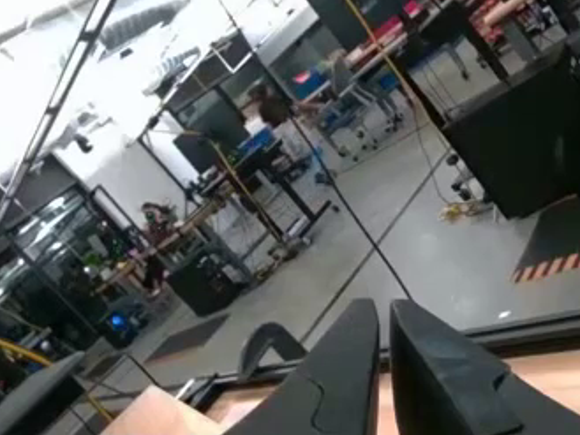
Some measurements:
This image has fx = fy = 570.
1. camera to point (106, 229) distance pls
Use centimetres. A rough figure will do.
514 cm
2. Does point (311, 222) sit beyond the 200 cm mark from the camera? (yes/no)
Yes
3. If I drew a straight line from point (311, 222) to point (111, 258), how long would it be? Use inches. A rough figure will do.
70 in
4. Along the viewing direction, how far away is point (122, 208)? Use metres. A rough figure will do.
5.15 m
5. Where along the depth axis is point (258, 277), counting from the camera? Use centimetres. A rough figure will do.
494 cm
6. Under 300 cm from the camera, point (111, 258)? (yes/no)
No
